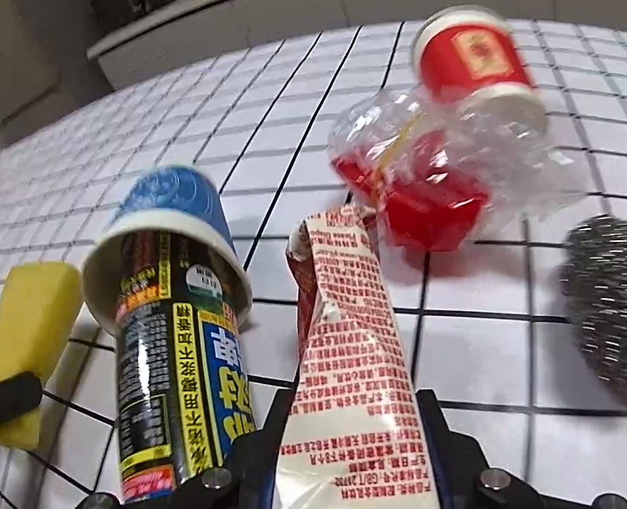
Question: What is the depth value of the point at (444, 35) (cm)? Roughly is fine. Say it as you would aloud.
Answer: Nineteen centimetres.

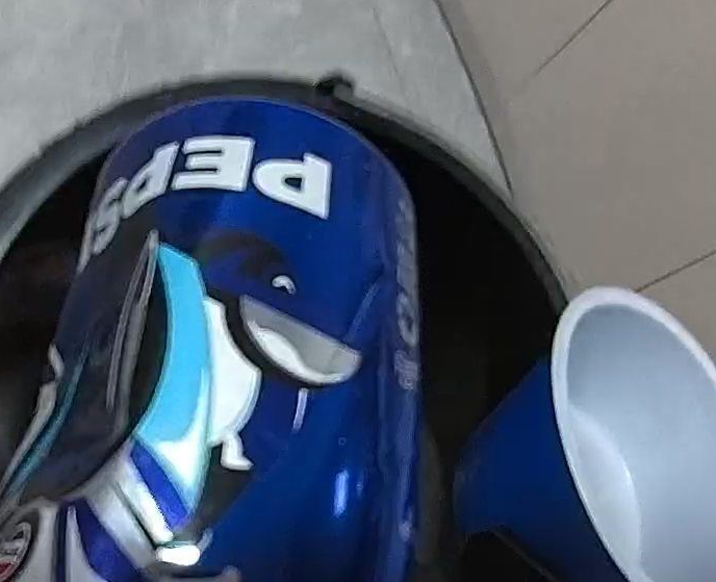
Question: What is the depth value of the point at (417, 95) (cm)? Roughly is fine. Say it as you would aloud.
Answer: One hundred twenty-three centimetres.

